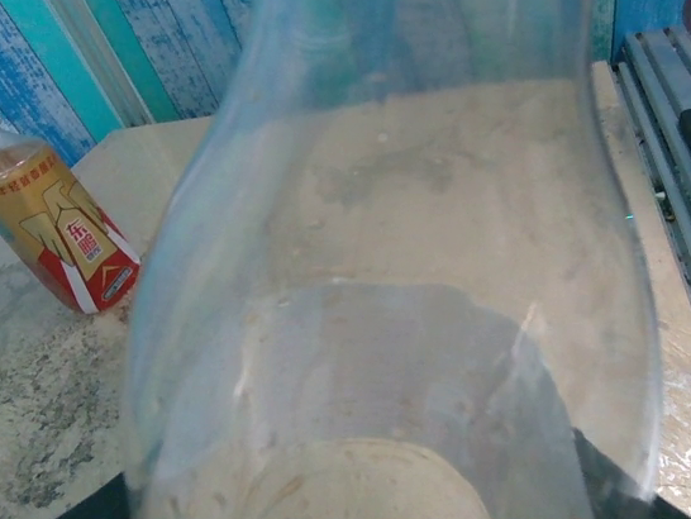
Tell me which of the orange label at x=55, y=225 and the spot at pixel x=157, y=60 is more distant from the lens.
the spot at pixel x=157, y=60
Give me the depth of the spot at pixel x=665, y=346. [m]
0.275 m
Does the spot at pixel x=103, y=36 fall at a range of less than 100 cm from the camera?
yes
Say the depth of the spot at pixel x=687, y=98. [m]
0.443 m
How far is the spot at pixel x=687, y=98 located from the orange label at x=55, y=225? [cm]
56.3 cm
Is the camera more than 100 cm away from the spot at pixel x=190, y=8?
no
